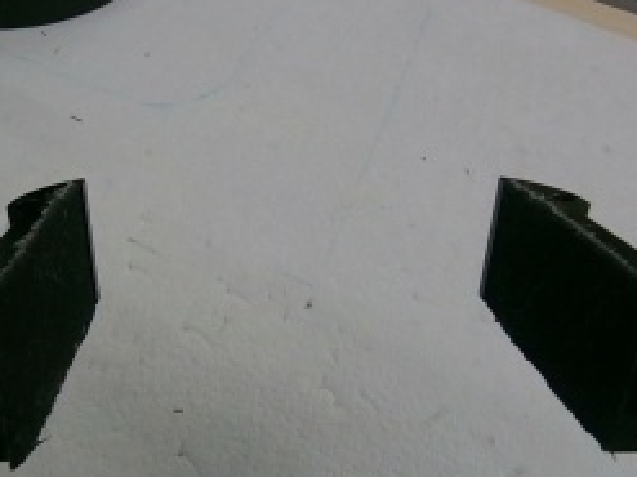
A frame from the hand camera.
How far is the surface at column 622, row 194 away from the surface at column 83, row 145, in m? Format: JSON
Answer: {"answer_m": 0.229}
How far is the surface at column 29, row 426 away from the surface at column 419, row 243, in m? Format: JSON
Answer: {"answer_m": 0.164}
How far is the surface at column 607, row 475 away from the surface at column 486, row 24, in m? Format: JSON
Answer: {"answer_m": 0.240}
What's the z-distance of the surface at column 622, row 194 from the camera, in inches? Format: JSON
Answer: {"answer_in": 10.3}
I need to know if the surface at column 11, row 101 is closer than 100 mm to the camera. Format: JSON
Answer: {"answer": false}
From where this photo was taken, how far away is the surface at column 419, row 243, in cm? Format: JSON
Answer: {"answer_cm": 21.8}
